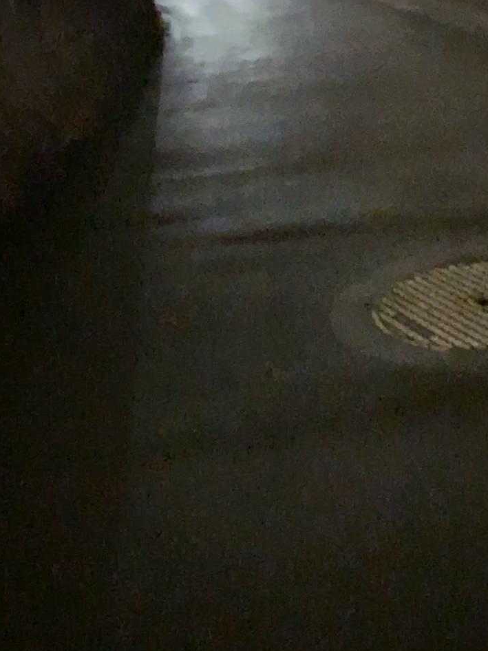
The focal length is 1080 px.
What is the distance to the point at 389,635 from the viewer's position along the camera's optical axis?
2.10 metres

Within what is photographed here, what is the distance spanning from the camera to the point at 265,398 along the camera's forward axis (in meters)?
3.07

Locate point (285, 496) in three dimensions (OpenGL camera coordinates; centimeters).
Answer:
(10, -40, -259)

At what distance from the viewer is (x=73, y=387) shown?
3305 millimetres

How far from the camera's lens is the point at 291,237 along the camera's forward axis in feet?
13.9

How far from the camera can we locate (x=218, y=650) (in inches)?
84.3

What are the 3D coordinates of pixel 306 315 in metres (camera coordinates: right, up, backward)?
(0.21, 0.03, -3.56)

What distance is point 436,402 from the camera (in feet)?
9.58

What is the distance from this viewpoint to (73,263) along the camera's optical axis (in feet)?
14.1

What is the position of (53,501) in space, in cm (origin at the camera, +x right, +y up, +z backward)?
(-47, -43, -273)

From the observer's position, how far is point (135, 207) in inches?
191

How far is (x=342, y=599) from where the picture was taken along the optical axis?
7.27ft
